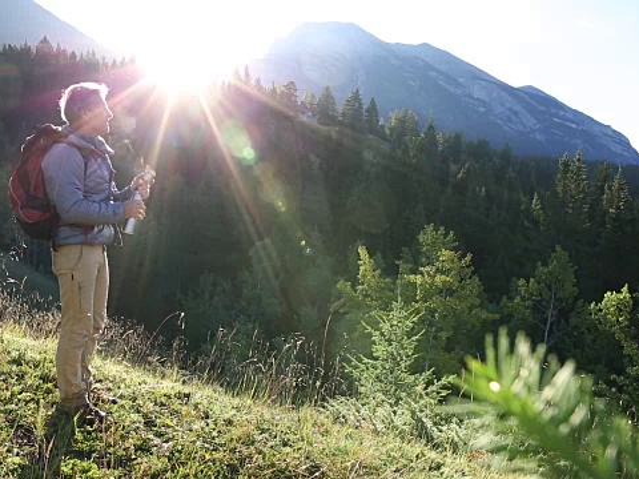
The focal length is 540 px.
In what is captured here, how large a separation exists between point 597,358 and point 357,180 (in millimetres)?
31567

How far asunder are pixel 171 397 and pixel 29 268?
112 ft

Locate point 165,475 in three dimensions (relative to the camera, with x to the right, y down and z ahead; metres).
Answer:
(-0.95, 1.46, 3.31)

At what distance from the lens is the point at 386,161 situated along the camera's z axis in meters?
57.1

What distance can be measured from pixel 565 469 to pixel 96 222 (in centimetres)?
336

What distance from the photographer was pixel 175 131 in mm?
63426

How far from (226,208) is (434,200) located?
20133mm

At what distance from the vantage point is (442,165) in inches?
2689

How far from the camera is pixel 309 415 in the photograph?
4813 mm

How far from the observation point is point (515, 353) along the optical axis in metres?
0.63

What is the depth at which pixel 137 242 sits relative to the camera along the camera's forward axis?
142 ft

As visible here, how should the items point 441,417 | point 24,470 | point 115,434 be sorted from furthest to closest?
point 441,417
point 115,434
point 24,470

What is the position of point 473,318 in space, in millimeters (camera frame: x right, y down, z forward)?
(6319, 3263, 22695)

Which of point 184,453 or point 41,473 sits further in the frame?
point 184,453

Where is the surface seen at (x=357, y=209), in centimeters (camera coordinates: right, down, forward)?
(341, -272, 4942)

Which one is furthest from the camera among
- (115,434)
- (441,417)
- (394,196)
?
(394,196)

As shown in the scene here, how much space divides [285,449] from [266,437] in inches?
7.7

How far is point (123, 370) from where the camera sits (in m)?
5.21

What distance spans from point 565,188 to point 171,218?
34509 mm

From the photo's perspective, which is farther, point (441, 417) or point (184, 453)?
point (441, 417)

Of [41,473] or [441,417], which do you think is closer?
[41,473]

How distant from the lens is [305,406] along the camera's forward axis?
5070 mm

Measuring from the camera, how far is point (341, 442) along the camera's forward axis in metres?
4.32
